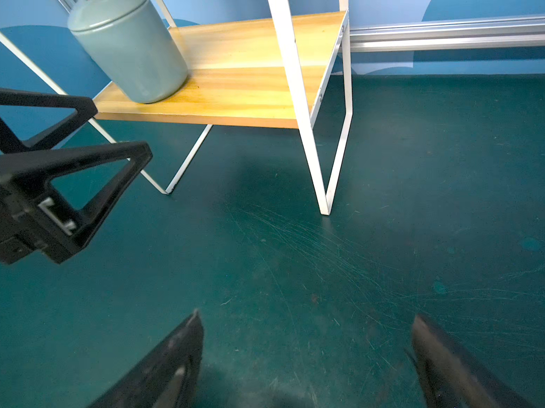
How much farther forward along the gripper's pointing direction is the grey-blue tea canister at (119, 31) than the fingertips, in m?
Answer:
0.193 m
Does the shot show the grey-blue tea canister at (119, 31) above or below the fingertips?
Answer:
above
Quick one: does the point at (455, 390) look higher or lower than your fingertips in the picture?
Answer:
lower
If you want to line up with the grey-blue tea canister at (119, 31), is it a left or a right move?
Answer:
left
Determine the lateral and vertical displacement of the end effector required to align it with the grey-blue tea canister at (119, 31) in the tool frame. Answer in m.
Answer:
left by 0.170 m and up by 0.121 m
